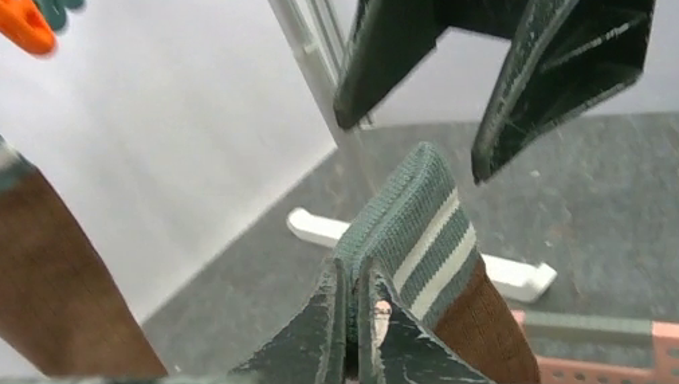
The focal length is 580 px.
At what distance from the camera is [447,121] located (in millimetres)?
951

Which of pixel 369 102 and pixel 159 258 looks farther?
pixel 159 258

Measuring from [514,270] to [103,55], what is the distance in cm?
54.3

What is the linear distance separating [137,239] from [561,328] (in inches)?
21.98

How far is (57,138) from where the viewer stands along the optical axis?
26.75 inches

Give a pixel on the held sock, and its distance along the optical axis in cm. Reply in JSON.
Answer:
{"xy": [434, 235], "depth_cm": 16.8}

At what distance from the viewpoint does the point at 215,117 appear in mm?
841

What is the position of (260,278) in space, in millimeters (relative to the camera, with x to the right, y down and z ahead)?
(-96, 106, 717)

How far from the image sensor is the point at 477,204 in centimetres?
68.7

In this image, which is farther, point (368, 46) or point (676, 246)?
point (676, 246)

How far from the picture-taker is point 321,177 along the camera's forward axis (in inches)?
35.88

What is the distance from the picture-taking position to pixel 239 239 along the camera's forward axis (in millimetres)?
828

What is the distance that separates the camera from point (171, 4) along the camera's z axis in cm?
78.9

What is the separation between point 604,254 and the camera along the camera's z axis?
0.535 meters

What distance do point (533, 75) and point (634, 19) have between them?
0.048 metres

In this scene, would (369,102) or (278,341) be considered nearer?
(278,341)

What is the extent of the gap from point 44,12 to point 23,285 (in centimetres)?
16.0

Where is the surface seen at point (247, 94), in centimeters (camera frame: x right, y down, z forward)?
(-13.8, -14.7, 88.5)
